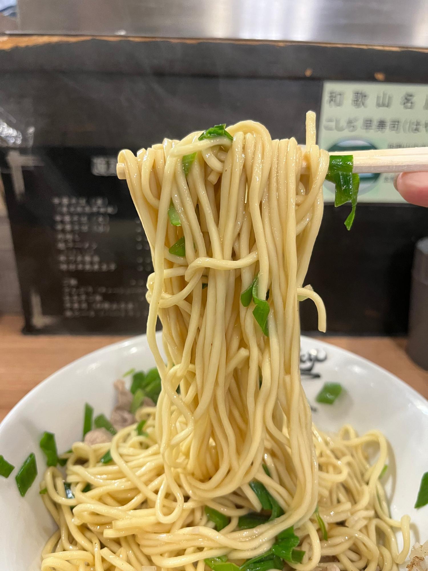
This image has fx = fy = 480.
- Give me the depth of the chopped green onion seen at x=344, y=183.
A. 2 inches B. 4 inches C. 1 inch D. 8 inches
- D
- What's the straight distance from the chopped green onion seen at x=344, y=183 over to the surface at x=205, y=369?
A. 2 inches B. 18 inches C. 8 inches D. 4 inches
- D
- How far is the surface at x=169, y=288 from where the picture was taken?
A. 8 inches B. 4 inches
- A
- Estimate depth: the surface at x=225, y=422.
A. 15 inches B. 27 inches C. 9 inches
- C
